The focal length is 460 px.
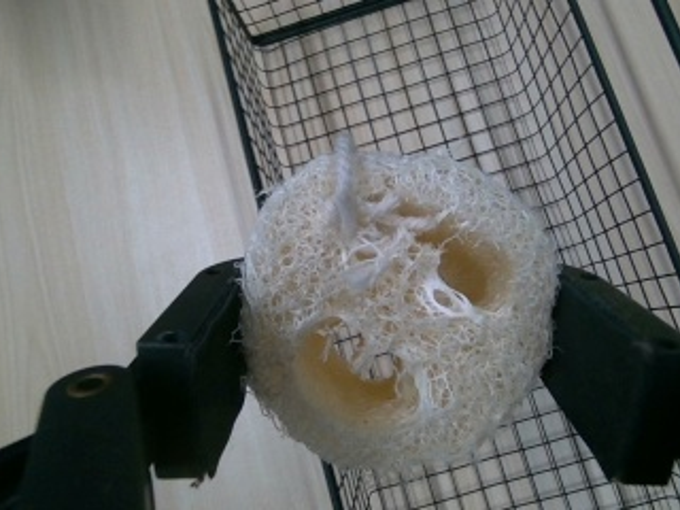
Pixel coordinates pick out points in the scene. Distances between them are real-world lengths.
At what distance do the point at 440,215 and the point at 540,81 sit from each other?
23.4 cm

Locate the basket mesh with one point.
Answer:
(538,128)

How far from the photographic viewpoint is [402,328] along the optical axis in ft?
0.232

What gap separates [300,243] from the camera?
0.071 m

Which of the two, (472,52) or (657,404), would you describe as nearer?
(657,404)

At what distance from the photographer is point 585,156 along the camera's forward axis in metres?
0.250

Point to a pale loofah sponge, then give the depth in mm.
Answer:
(398,313), 71 mm

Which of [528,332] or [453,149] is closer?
[528,332]

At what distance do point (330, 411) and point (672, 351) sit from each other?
0.163 ft

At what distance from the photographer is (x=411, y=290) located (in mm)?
70

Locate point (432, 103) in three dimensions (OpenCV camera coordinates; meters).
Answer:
(0.054, -0.088, 0.267)

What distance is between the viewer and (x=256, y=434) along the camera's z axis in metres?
0.254

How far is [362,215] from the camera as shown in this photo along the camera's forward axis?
7.1 cm

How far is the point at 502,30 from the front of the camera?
0.269 meters

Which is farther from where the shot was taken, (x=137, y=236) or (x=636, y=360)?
(x=137, y=236)

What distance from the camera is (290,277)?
7.1 centimetres

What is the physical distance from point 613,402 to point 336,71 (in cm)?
25.1

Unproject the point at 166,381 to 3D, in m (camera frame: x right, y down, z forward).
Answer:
(-0.025, 0.018, 0.067)

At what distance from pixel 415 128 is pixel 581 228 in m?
0.106
